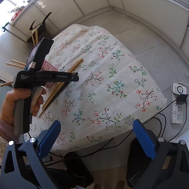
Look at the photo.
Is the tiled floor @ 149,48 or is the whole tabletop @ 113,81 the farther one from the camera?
The tiled floor.

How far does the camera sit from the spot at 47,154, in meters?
Approx. 0.067 m.

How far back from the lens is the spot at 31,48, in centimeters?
Approx. 88.0 cm.

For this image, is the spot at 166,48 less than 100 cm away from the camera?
Yes.

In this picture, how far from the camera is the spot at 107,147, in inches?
Approx. 16.7 in.

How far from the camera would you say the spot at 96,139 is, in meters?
Approx. 0.208 m.

